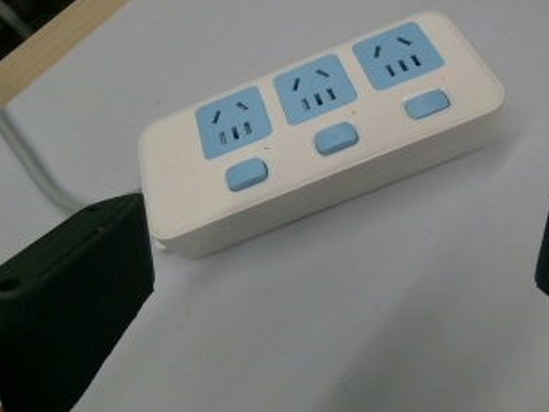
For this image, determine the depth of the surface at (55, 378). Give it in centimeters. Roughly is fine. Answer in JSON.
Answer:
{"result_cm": 7}
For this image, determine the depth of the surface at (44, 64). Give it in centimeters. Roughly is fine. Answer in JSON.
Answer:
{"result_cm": 32}
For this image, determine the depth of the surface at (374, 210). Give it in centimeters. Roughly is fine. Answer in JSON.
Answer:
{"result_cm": 18}
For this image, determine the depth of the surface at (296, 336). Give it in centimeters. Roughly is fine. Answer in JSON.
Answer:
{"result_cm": 17}
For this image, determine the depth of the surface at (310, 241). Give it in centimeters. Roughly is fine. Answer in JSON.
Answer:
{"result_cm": 19}
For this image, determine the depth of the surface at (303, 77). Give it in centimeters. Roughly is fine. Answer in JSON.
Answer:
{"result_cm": 19}
